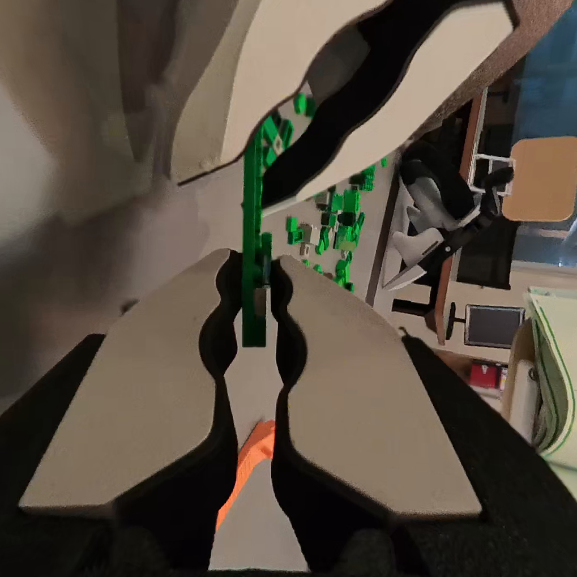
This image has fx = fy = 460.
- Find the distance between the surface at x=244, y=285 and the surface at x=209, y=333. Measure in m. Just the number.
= 0.030
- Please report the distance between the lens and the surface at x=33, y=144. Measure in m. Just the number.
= 0.107
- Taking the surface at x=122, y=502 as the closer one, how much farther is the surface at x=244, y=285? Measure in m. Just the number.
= 0.060
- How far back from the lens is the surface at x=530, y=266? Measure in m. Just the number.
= 3.762
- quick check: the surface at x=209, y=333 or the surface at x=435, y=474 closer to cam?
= surface at x=435, y=474
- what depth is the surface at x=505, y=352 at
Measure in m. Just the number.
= 3.349
